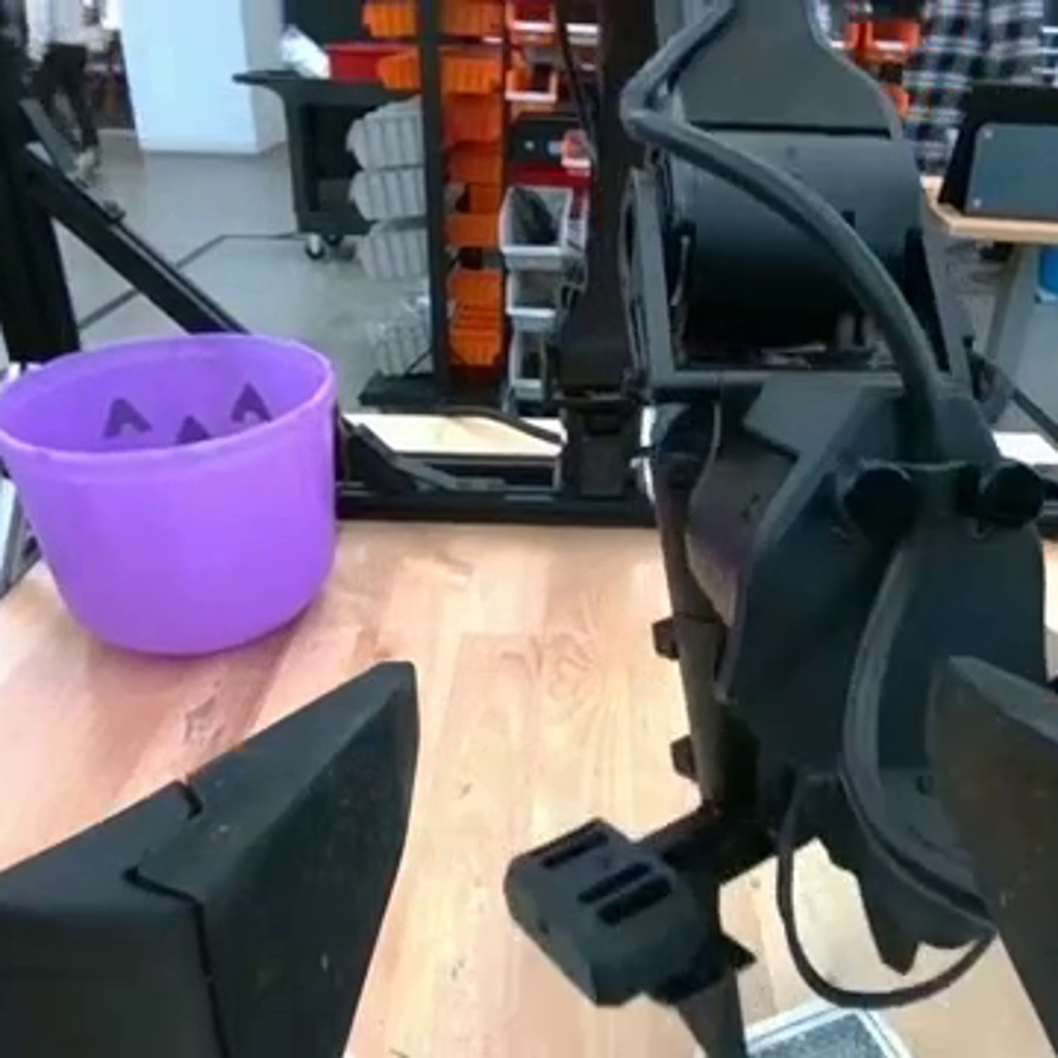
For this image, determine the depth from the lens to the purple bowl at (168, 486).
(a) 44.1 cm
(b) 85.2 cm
a
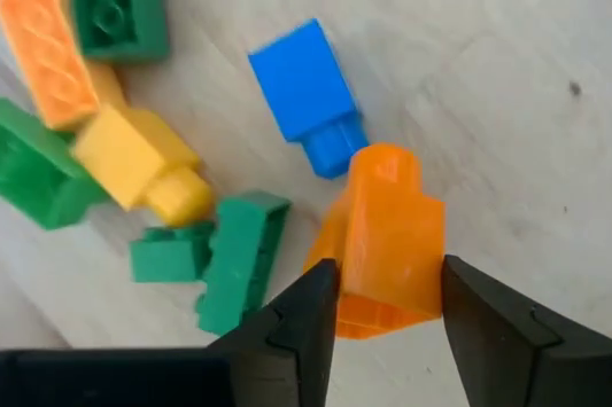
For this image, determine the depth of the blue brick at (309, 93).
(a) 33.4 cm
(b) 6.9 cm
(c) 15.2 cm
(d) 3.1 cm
c
